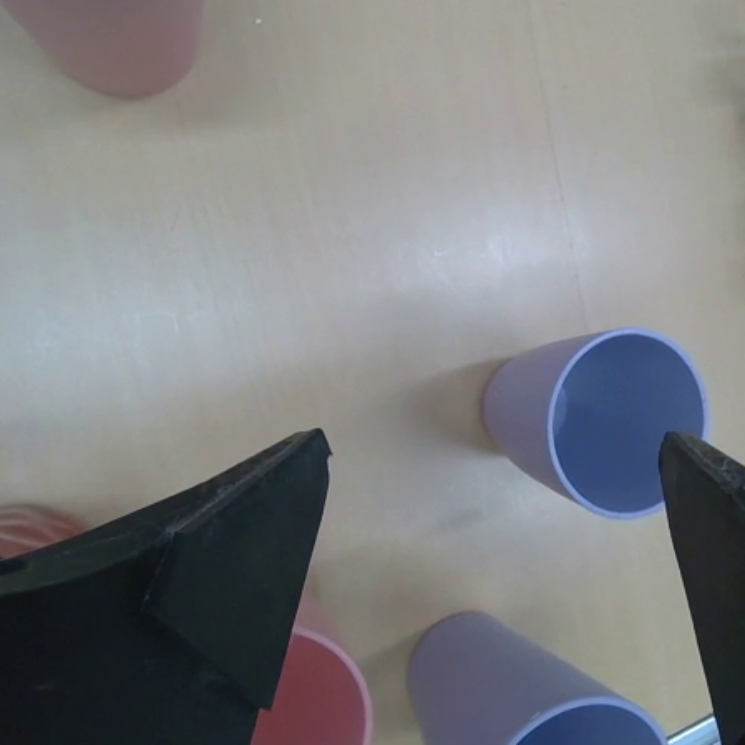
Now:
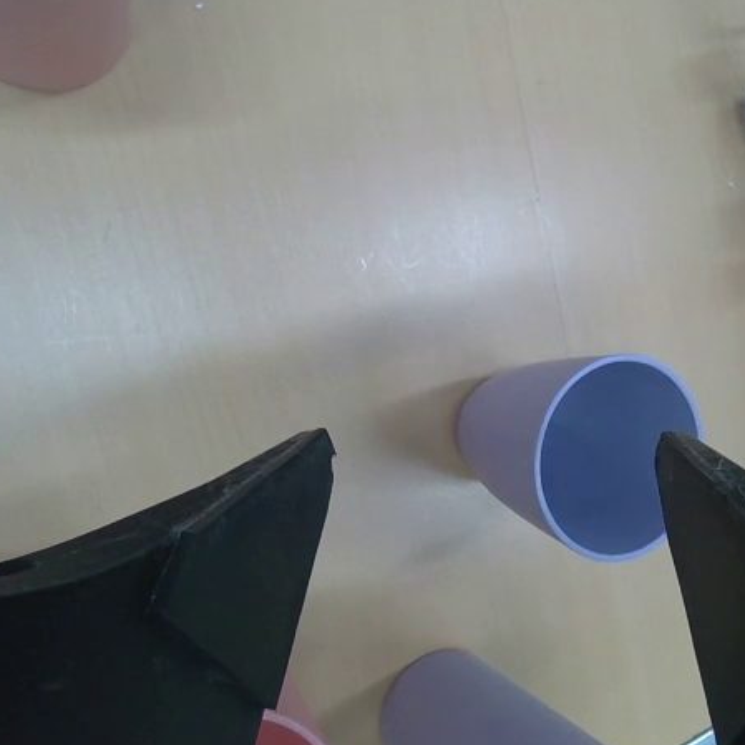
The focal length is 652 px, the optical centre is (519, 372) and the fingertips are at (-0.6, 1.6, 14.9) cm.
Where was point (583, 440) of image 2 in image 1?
[595, 412]
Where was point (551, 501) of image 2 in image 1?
[567, 468]
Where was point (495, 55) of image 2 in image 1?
[522, 62]
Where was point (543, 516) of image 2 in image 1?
[560, 482]
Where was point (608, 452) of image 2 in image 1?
[620, 425]
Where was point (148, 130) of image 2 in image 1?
[212, 131]
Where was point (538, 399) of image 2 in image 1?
[551, 369]
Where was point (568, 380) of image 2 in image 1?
[576, 353]
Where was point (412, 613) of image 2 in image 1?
[438, 576]
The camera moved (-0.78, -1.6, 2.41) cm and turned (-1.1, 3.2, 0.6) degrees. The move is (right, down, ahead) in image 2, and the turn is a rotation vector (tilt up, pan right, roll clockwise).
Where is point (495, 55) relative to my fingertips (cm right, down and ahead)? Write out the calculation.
Same point in image 1: (522, 62)
Lens distortion: small
Corrected for the turn = (522, 62) rotated by (1.1, -3.2, -0.6) degrees = (482, 46)
Parallax in x = 482 - 495 = -13 px
Pixels from centre = 482 - 519 = -37 px
Depth = (focal length * move right - pixels from centre * move ahead) / parallax = (652 * (-0.78) - (-37) * 2.41) / (-13) = (-508.56 - (-89.17)) / (-13) = -419.39 / (-13) = 32.3 cm
Right of the camera: about -1.2 cm
Down from the camera: about -15.9 cm
From the fingertips = (right, down, depth) - fingertips = (-1.2, -15.9, 32.3) - (-0.6, 1.6, 14.9) = (-0.6, -17.5, 17.4) cm
Is that point where the fingertips would close? no
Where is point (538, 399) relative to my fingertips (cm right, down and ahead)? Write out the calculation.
Same point in image 1: (551, 369)
Lens distortion: small
Corrected for the turn = (551, 369) rotated by (1.1, -3.2, -0.6) degrees = (514, 356)
Parallax in y = 356 - 399 = -43 px
Pixels from centre = 356 - 372 = -16 px
Depth = (focal length * move down - pixels from centre * move ahead) / parallax = (652 * (-1.6) - (-16) * 2.41) / (-43) = (-1043.2 - (-38.56)) / (-43) = -1004.64 / (-43) = 23.4 cm
Right of the camera = (x - centre x) * depth / focal length = (538 - 519) * 23.4 / 652 = 0.7 cm
Down from the camera = (y - centre y) * depth / focal length = (399 - 372) * 23.4 / 652 = 1.0 cm
From the fingertips = (right, down, depth) - fingertips = (0.7, 1.0, 23.4) - (-0.6, 1.6, 14.9) = (1.3, -0.6, 8.5) cm
Is that point where the fingertips would close? no
